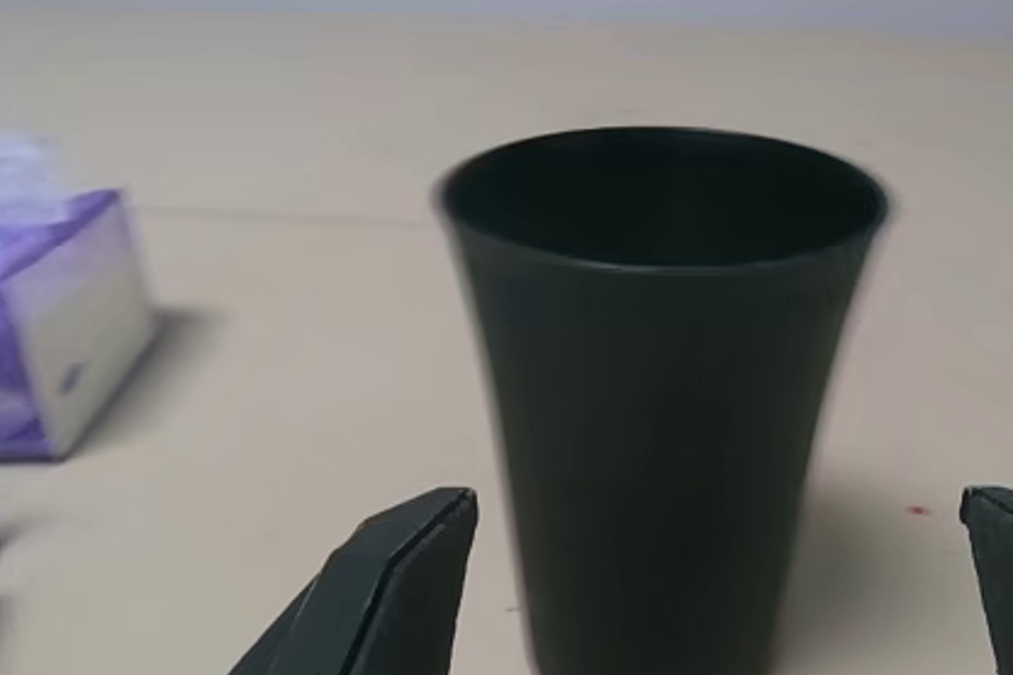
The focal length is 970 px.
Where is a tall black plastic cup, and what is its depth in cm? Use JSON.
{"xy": [661, 405], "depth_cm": 16.4}
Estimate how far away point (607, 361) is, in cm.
16.0
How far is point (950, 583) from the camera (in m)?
0.262
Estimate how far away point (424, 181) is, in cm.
55.5
